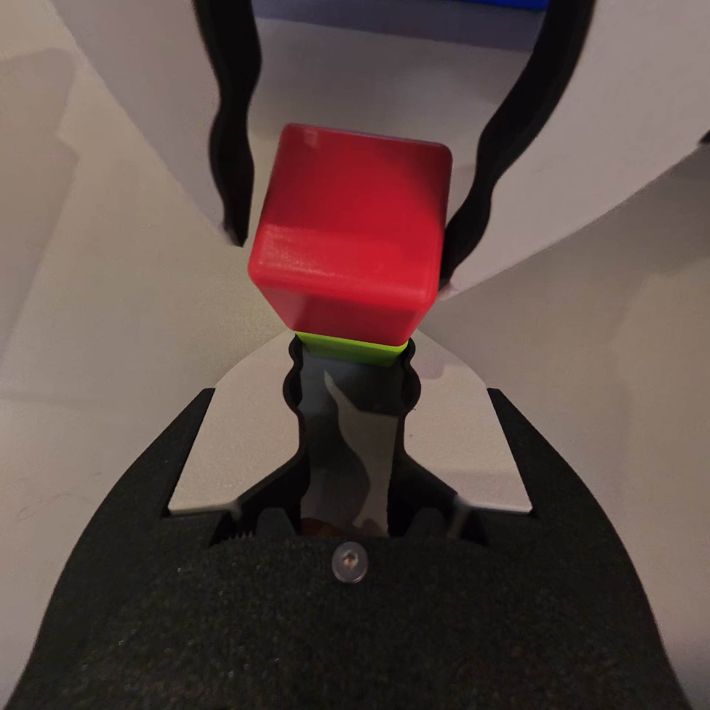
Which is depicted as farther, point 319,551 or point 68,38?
point 68,38

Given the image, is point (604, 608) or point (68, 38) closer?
point (604, 608)

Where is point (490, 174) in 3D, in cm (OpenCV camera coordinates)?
(2.3, -3.0, 5.0)

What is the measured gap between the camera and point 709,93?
0.036 meters

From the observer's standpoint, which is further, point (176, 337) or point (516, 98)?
point (176, 337)

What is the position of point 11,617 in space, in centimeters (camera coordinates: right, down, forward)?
(-14.1, 10.8, 12.3)

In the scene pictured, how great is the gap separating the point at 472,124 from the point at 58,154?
9.25 inches

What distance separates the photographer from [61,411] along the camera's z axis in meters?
0.139

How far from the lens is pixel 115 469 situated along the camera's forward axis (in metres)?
0.134

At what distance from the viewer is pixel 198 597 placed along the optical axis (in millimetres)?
45

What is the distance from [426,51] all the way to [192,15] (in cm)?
21.2

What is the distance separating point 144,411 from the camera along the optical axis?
0.457ft

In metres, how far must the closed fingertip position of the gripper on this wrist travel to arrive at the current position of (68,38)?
0.260

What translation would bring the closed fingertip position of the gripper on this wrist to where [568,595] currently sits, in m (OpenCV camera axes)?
(0.036, 0.049, -0.095)

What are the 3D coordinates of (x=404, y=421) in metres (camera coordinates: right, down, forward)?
(0.013, 0.018, 0.080)

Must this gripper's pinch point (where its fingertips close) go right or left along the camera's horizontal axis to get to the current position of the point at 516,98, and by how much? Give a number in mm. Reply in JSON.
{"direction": "right", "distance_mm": 28}

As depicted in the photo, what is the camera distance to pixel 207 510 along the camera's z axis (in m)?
0.061

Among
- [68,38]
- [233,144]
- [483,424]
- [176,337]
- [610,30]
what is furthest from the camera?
[68,38]

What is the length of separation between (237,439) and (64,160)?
20.8 cm

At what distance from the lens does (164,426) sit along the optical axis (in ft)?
0.453

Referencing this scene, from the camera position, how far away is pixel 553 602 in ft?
0.146

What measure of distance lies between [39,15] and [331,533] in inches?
13.88

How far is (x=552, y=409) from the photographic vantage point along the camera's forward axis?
0.456 ft

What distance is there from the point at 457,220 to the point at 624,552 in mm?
73

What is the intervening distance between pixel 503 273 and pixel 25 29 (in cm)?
32.7

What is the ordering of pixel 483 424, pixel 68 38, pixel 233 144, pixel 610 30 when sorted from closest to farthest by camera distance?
1. pixel 610 30
2. pixel 233 144
3. pixel 483 424
4. pixel 68 38

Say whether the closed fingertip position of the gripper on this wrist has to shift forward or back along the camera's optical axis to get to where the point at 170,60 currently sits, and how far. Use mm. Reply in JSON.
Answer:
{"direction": "back", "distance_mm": 101}
